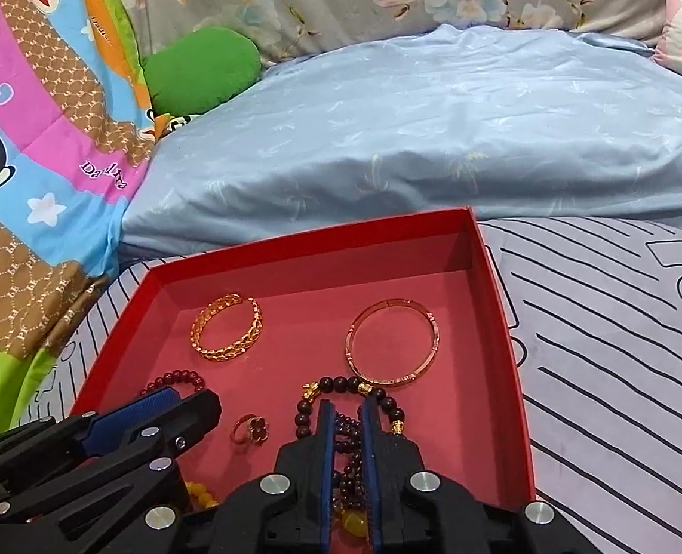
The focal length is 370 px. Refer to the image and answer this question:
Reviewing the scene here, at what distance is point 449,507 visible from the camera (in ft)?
0.207

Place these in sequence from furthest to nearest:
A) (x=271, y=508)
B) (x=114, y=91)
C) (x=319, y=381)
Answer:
1. (x=114, y=91)
2. (x=319, y=381)
3. (x=271, y=508)

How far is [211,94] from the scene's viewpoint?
87.1 cm

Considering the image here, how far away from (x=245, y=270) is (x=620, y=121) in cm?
42.7

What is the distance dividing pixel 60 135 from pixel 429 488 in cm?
72.1

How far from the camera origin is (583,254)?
21.9 cm

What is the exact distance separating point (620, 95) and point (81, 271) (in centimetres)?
77.6

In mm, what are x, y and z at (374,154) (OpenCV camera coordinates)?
(32, -119, 343)

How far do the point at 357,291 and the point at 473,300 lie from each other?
0.078m

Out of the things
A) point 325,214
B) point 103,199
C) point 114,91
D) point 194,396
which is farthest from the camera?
point 114,91

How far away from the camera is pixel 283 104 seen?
24.12 inches

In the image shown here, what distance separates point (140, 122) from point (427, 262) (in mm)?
744

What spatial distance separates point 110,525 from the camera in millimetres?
54

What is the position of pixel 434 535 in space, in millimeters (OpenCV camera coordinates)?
(19, 51, 59)

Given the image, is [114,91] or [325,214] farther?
[114,91]

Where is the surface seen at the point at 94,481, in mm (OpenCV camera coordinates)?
(-70, 54, 74)

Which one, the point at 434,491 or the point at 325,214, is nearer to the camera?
the point at 434,491

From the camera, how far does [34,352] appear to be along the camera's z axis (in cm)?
32.0

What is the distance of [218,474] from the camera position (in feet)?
0.570

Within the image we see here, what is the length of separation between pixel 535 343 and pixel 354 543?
0.139 meters

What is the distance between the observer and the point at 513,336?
189 mm

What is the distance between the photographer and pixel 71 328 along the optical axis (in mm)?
370

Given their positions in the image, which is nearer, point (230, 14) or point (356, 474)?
point (356, 474)
